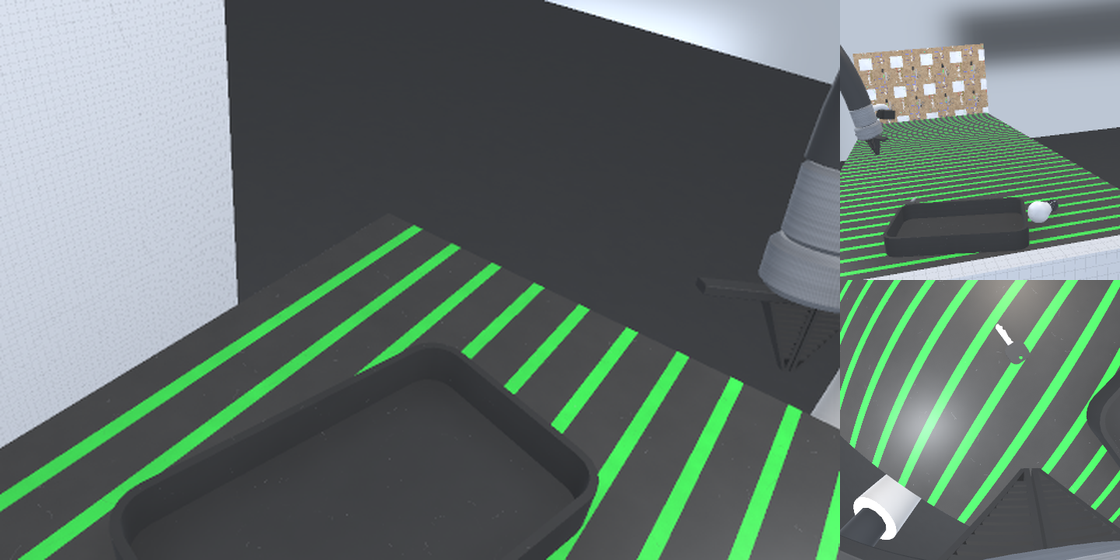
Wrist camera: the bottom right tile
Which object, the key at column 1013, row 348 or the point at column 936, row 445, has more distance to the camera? I'd go with the point at column 936, row 445.
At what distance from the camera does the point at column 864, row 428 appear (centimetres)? The point at column 864, row 428 sits about 26.2 centimetres away.
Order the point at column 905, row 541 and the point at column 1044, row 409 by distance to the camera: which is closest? The point at column 1044, row 409 is the nearer one.
